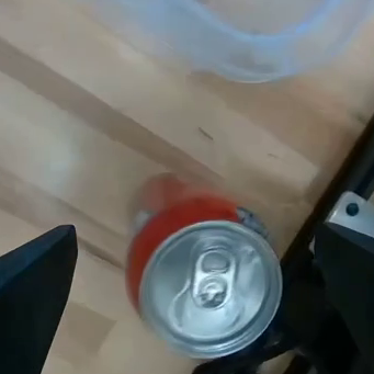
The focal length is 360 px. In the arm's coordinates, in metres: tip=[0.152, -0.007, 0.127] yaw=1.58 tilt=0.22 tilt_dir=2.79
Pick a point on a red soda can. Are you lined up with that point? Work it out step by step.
Red soda can: at (205, 278)
Where the gripper would land: (194, 225)
Offset right in the image ≈ 0.005 m
Offset up in the image ≈ -0.021 m
Image right, in the arm's axes = (cos(yaw), sin(yaw)) = (cos(1.58), sin(1.58)) = (-0.009, 1.000)
Image up, in the arm's axes = (-sin(yaw), cos(yaw)) = (-1.000, -0.009)
Move = offset right * image right + offset up * image up = 0.005 * (-0.009, 1.000) + (-0.021) * (-1.000, -0.009) = (0.021, 0.005) m
New position = tip + move = (0.152, -0.007) + (0.021, 0.005) = (0.173, -0.002) m
Distance to move = sqrt(0.021^2 + 0.005^2) = 0.022 m
Lined up (within 0.02 m)? 0.022 >= 0.02, so no
